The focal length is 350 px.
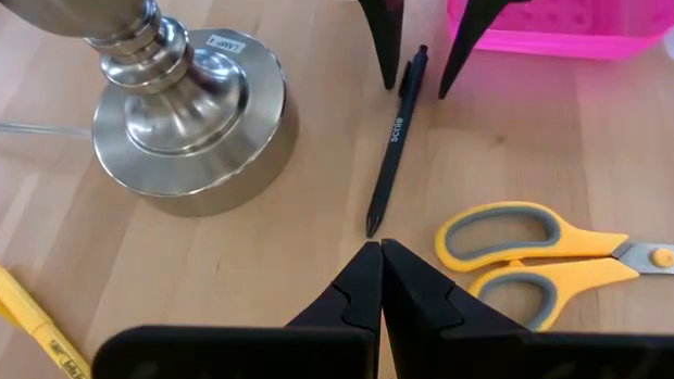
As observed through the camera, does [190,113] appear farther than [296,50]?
No

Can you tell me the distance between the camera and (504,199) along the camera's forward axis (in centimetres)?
21.2

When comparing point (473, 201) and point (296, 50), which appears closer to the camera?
point (473, 201)

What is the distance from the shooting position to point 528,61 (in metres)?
0.252

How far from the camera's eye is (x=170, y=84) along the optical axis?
0.177 meters

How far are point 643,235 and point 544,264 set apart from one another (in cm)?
6.0

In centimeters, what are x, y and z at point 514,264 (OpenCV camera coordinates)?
(9.7, 4.1, 19.1)

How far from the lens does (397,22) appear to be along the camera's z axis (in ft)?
0.726

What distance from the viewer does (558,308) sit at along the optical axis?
179 millimetres

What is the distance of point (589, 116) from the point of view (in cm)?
23.0

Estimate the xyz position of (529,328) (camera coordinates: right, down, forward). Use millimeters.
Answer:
(99, 72, 179)

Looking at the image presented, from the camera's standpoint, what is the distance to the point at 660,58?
0.244 meters

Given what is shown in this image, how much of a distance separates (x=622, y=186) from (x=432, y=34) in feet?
0.540

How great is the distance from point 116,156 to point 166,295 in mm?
88

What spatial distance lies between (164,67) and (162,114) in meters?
0.032

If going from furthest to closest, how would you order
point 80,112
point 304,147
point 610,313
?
1. point 80,112
2. point 304,147
3. point 610,313

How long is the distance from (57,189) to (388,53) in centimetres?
24.4

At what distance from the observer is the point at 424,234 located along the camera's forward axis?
0.206m

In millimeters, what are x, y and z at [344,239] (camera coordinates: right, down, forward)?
(4, 30, 209)

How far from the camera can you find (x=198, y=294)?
7.95 inches

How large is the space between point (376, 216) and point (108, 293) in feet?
0.546

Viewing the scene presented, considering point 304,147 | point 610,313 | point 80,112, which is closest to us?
point 610,313

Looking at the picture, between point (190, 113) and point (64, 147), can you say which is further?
point (64, 147)
